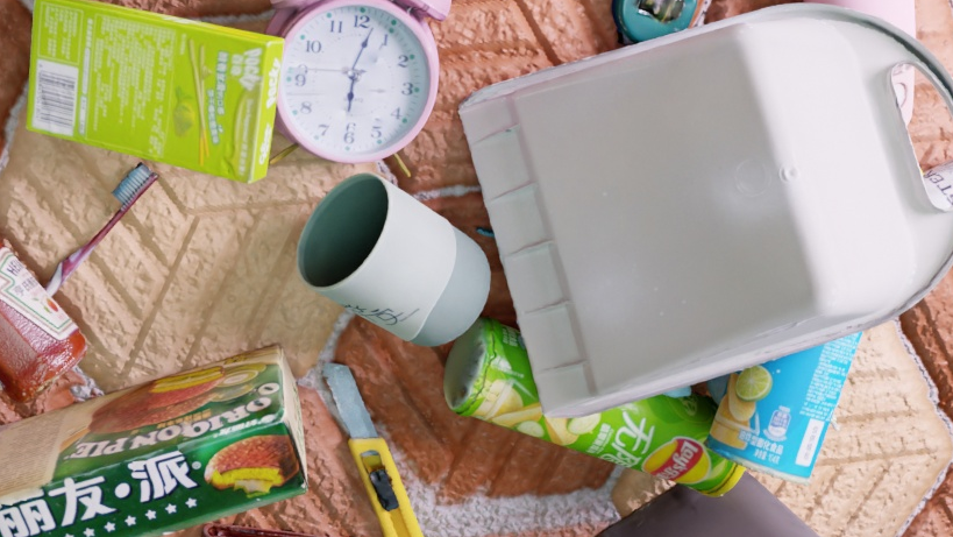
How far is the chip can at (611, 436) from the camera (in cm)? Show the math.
Opposite edges: (444, 373), (746, 470)
Physical span across the line of sight ~ 22.4 cm
Apparent span = sqrt((746 - 444)**2 + (470 - 373)**2) = 317 px
Focal length ~ 1070 px
Distance = focal length * physical span / apparent span = 1070 * 22.4 / 317 = 75.6 cm
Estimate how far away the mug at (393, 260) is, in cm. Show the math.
Opposite edges: (313, 210), (479, 315)
Physical span across the line of sight ~ 12.9 cm
Apparent span = sqrt((479 - 313)**2 + (315 - 210)**2) = 196 px
Distance = focal length * physical span / apparent span = 1070 * 12.9 / 196 = 70.4 cm
